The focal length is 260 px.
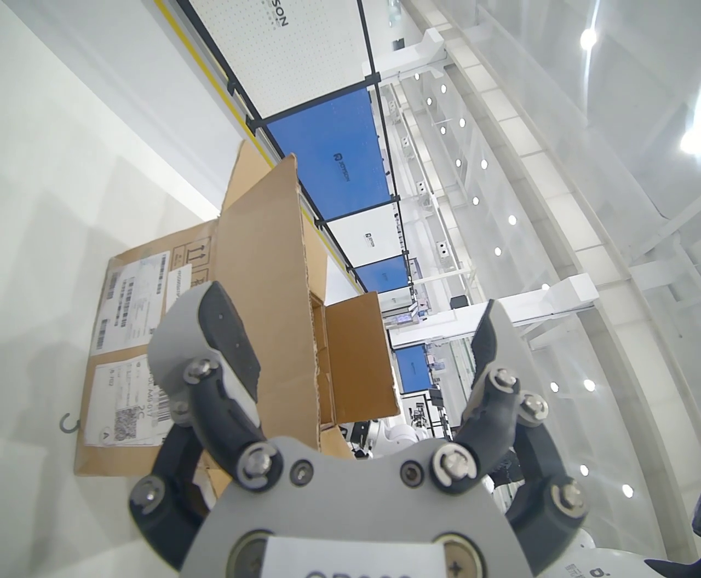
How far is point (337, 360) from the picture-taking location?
52.1 cm

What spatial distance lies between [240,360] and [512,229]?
652.6 cm

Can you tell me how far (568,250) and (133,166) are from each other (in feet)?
19.017

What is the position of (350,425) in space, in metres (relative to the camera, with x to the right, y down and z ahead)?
(-0.012, 0.334, 0.638)

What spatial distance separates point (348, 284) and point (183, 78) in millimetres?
3235

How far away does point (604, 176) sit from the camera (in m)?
3.990

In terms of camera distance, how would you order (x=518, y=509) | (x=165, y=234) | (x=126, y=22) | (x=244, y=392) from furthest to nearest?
1. (x=126, y=22)
2. (x=165, y=234)
3. (x=244, y=392)
4. (x=518, y=509)

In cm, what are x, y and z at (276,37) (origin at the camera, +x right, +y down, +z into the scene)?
(-55.3, -175.4, 171.5)

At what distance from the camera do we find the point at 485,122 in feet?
18.901

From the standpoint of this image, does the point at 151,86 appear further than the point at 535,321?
No

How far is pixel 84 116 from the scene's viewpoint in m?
0.300

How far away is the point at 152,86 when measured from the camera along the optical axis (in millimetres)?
1234

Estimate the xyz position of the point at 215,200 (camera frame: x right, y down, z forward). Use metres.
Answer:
(-0.855, -0.547, 1.564)

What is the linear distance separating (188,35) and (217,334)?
97.08 inches

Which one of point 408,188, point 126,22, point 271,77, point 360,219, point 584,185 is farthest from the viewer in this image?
point 408,188

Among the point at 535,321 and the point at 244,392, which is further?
the point at 535,321

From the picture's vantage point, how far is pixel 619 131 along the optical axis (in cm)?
355.4

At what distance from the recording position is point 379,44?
6257mm

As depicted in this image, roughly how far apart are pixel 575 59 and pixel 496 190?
252.1 cm

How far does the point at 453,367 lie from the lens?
6328mm

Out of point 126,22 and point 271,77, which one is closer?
point 126,22

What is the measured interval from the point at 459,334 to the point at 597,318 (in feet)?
7.560

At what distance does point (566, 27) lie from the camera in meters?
3.682
